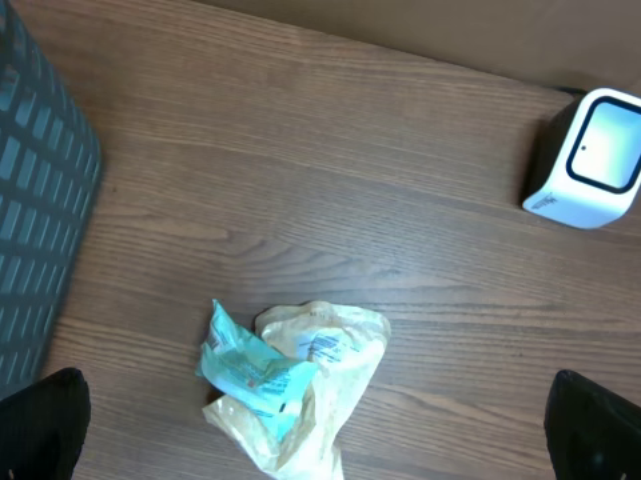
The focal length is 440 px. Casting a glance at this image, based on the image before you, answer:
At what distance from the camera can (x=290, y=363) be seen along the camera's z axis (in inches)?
14.91

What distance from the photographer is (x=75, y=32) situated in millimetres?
478

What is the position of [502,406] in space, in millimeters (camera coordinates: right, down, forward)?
(192, 175, 457)

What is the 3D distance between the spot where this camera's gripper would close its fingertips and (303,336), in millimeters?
315

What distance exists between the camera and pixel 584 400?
3.15 inches

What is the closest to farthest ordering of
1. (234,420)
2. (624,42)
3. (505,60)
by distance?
(234,420)
(624,42)
(505,60)

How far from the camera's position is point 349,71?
1.640ft

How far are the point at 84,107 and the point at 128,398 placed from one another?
1.026ft

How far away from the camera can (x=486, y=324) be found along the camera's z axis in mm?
469

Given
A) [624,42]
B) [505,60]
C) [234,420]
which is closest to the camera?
[234,420]

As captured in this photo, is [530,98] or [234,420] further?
[530,98]

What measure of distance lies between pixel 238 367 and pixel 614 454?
1.108 ft

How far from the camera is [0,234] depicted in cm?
28.5

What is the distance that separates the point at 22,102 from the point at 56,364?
27.0 centimetres

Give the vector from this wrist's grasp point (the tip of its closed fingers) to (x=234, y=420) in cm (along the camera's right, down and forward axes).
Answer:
(-7.3, 12.6, 28.4)

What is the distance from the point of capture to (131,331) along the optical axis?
1.426ft

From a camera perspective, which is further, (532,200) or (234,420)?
(532,200)

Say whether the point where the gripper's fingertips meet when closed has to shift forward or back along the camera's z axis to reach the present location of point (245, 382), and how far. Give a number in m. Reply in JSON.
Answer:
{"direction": "forward", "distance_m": 0.276}

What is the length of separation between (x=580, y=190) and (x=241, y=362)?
0.368m

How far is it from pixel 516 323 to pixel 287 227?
0.268 meters

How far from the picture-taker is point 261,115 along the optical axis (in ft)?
1.582

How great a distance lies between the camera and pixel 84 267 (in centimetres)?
44.0

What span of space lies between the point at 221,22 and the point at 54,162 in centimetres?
26.4

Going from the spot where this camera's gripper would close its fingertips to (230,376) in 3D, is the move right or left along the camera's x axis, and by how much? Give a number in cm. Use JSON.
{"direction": "left", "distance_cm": 7.5}

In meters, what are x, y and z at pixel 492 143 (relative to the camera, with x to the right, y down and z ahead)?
(0.198, -0.112, 0.502)

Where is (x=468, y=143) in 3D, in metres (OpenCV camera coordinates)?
(0.169, -0.111, 0.500)
